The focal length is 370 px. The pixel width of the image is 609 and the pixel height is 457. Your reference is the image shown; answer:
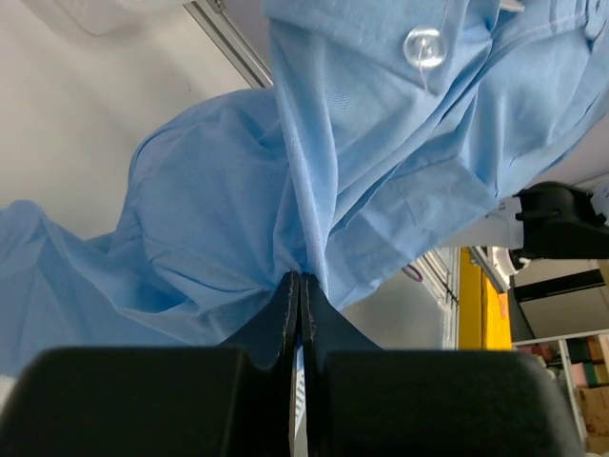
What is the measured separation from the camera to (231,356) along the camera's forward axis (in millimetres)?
34

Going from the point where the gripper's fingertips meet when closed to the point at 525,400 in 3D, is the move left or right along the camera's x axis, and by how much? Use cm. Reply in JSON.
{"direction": "right", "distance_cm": 2.0}

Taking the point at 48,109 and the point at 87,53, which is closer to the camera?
the point at 48,109

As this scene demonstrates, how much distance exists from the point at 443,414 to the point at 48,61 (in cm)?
55.5

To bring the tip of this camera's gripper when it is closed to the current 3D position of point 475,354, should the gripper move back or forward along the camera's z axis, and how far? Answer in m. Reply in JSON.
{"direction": "back", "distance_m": 0.116}

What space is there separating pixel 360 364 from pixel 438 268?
3.721ft

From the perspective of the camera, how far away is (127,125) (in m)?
0.483

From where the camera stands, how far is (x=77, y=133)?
428 millimetres

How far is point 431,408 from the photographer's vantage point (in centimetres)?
3.1

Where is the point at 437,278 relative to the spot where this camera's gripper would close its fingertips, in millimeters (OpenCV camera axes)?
(378, 114, 912)

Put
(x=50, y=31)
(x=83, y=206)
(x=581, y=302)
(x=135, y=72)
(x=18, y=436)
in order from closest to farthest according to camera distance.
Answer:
(x=18, y=436)
(x=83, y=206)
(x=50, y=31)
(x=135, y=72)
(x=581, y=302)

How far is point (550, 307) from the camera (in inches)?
153.96

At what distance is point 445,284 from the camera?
43.16 inches

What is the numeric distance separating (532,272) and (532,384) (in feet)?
15.813

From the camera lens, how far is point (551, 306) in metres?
3.905

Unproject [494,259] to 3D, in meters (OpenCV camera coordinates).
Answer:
(0.716, 0.104, 1.401)

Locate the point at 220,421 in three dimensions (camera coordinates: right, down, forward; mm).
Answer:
(-7, 15, 30)

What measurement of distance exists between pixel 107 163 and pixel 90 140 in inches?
1.25

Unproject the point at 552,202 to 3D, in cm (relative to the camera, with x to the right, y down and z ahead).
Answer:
(31.4, -3.8, 46.8)

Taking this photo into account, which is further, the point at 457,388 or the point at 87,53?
the point at 87,53

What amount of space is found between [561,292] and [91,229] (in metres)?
4.543

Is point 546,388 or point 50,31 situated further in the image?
point 50,31

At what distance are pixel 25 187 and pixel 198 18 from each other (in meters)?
0.452

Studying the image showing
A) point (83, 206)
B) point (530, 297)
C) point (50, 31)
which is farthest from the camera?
point (530, 297)

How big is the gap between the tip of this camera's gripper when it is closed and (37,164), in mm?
378

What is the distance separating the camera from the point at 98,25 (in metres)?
0.466

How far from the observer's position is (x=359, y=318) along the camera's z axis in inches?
28.03
